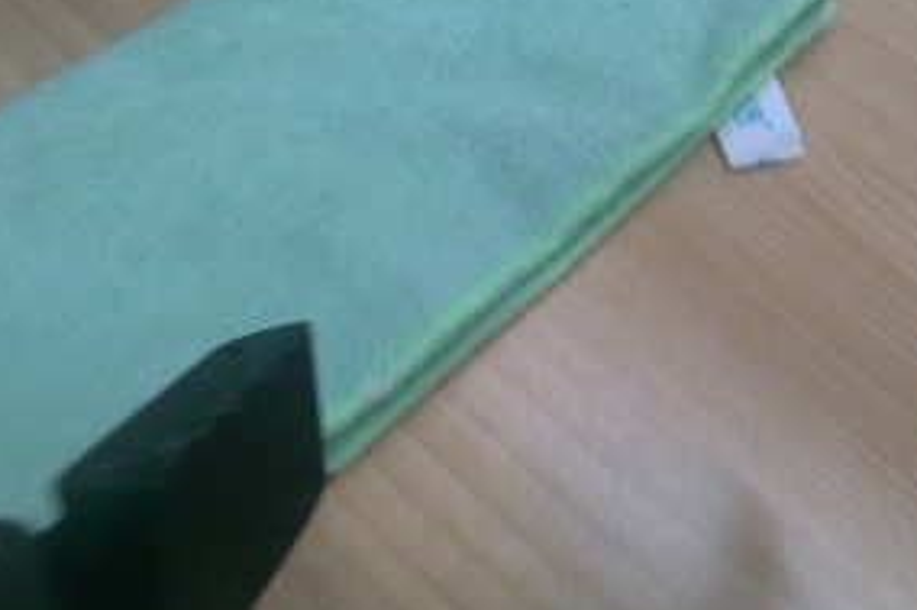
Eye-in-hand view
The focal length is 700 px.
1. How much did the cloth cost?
I can't tell the cloth's price from this photo.
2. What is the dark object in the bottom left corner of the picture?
It looks like a finger or jaw of the gripper that the camera is attached to.
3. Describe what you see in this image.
A folded green cloth with a brighter green edge lies on a light brown wood-grain surface, and a small white tag sticks out from its edge near the upper right. A dark gripper part reaches in from the bottom left, and the picture is somewhat blurry.
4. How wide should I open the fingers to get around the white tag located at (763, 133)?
From the image, the width of the white tag located at (763, 133) is estimated at 21 mm.
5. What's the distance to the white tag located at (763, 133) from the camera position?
Seen from the camera, the white tag located at (763, 133) lies at a depth of 178 mm.
